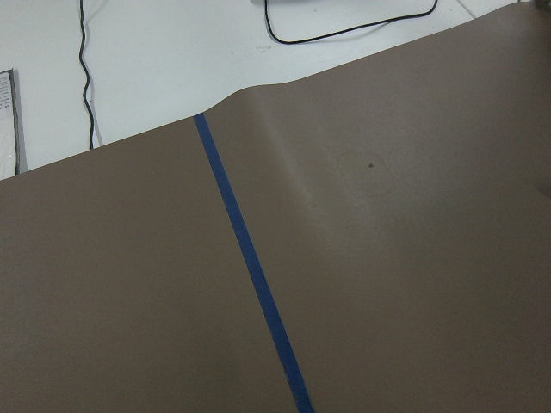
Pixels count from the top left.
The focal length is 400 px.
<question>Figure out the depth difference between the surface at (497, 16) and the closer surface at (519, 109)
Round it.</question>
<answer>About 5 centimeters.</answer>
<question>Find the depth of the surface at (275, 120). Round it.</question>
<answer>About 37 centimeters.</answer>
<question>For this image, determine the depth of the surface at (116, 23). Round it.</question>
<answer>About 62 centimeters.</answer>
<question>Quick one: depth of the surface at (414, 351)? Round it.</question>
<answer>About 27 centimeters.</answer>
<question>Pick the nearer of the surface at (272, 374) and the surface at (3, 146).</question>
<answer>The surface at (272, 374).</answer>
